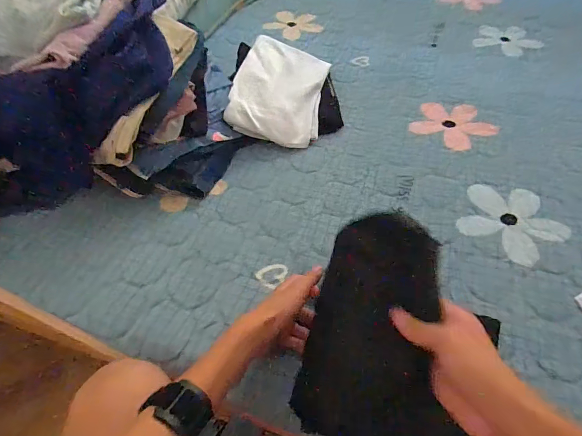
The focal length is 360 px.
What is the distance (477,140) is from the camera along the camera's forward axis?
26.15 inches

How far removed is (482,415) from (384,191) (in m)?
0.369

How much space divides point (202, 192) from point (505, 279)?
458 mm

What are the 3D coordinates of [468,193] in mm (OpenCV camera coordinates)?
(282, -39, 579)

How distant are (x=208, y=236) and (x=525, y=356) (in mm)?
430

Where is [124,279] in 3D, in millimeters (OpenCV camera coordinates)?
(-223, 82, 487)

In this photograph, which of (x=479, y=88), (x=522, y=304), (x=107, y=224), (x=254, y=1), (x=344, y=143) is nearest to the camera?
(x=522, y=304)

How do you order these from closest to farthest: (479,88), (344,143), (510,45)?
(344,143) → (479,88) → (510,45)

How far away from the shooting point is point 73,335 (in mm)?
458

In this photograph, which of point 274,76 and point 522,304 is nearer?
point 522,304

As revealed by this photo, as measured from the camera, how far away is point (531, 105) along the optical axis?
710 mm

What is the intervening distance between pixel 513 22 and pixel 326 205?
2.541ft

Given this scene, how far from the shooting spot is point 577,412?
1.262 feet

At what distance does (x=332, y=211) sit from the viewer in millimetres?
572

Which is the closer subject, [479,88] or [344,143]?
[344,143]

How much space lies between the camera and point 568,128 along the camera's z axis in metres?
0.688

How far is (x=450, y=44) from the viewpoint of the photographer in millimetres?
877

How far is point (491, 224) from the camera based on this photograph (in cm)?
54.9

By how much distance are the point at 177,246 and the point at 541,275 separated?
0.501m

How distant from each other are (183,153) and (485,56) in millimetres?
719

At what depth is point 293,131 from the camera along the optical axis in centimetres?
64.9

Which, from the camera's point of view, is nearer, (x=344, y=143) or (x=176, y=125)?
(x=176, y=125)

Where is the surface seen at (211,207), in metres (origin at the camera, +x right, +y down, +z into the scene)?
(-0.126, -0.016, 0.574)
